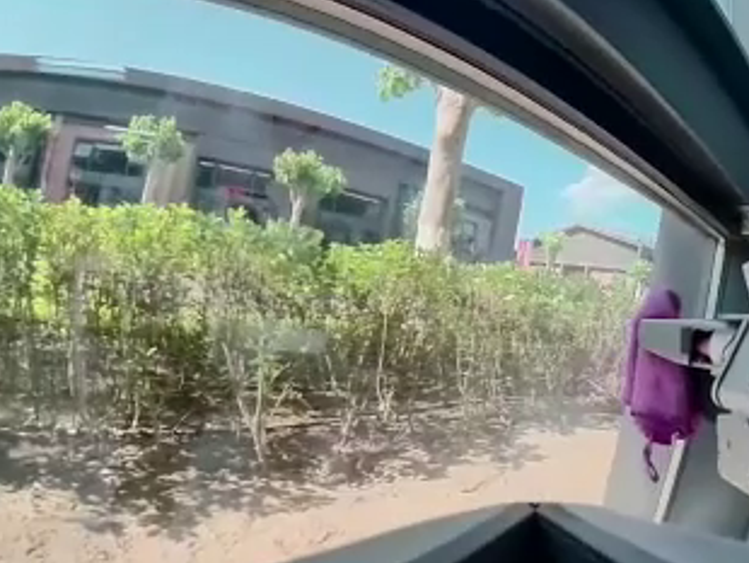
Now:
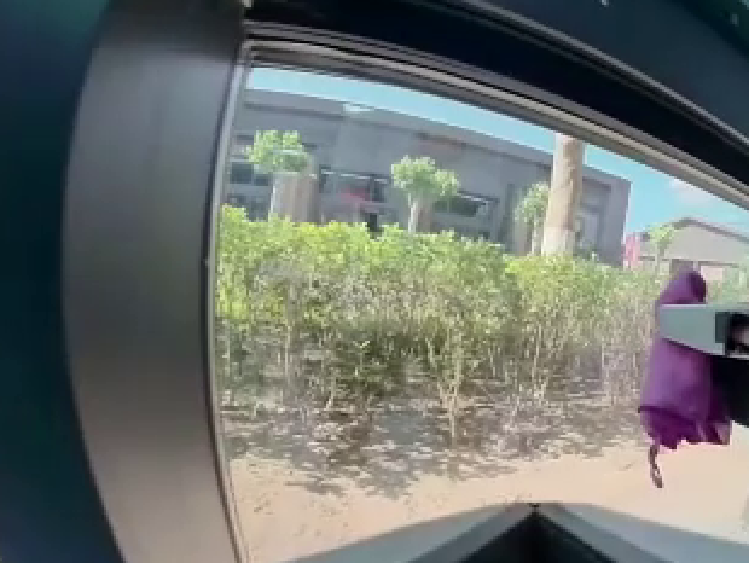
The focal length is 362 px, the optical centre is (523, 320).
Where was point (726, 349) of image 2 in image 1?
moved
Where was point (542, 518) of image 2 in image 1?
on the gripper
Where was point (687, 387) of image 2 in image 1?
moved
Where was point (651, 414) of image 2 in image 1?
moved
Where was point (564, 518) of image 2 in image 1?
on the gripper
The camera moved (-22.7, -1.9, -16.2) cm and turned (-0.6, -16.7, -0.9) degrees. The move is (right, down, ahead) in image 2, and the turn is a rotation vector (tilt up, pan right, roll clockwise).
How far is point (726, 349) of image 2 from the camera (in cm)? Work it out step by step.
Same point in image 1: it moved, so can't triangulate
Depth by eye ≈ 20.7 cm
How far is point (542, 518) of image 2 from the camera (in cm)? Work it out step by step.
Same point in image 1: it moves with the camera, so can't triangulate
Depth by eye ≈ 9.7 cm
